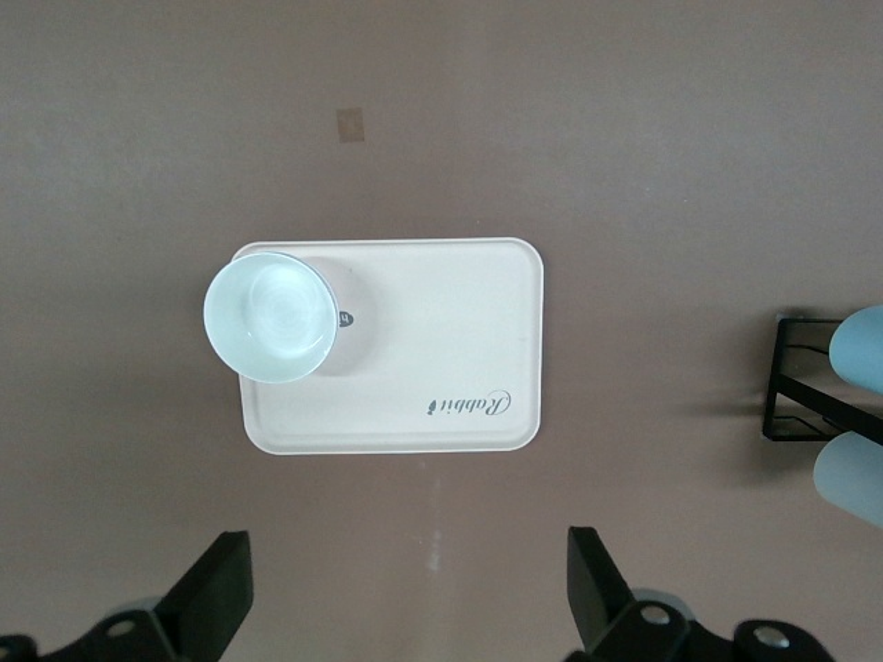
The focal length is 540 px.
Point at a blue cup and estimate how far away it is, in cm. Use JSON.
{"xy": [862, 345], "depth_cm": 44.8}
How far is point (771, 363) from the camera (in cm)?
55.5
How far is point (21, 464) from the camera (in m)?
0.572
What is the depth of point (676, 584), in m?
0.612
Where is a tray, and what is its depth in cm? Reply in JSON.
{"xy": [442, 345], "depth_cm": 54.6}
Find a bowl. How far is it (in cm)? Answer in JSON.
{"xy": [271, 315], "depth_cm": 51.9}
